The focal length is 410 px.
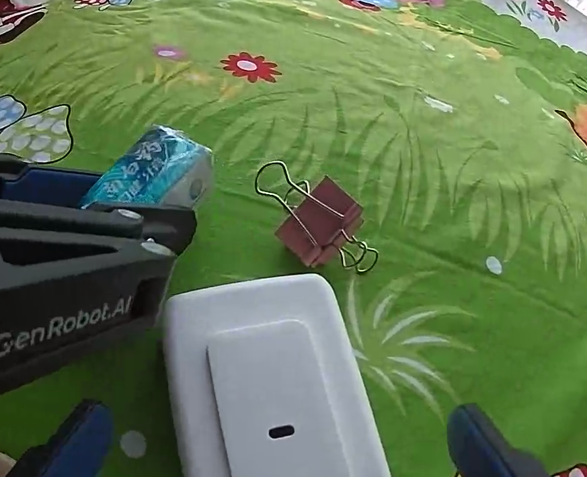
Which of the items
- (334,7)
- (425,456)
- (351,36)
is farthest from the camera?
(334,7)

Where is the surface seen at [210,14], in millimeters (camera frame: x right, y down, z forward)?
(-65, -183, 296)

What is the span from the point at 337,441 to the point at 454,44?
34.9cm

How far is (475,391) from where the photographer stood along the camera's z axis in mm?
152

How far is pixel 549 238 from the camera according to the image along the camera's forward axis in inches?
8.19

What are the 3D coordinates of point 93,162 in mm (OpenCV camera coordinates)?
(-101, -41, 191)

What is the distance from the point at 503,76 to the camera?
0.314m

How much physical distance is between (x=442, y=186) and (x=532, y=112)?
15.5cm

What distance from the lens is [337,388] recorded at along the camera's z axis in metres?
0.123

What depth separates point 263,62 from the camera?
25.9 centimetres

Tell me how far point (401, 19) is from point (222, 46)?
0.598 feet

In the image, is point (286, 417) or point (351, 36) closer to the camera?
point (286, 417)

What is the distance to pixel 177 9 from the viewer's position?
29.9cm

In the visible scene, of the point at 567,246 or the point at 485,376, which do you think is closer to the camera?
the point at 485,376

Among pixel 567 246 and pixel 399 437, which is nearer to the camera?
pixel 399 437

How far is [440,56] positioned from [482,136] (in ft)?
0.335

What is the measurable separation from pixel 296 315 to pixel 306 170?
9.2 cm

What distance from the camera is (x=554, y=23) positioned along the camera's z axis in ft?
1.297

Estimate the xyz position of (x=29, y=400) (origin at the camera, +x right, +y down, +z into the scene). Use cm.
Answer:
(-10.0, 5.9, 12.4)

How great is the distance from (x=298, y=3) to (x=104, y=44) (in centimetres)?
17.1

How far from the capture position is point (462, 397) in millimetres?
149

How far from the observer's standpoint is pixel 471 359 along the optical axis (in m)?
0.160

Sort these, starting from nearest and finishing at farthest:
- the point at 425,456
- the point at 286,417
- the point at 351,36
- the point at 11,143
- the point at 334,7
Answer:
the point at 286,417 < the point at 425,456 < the point at 11,143 < the point at 351,36 < the point at 334,7
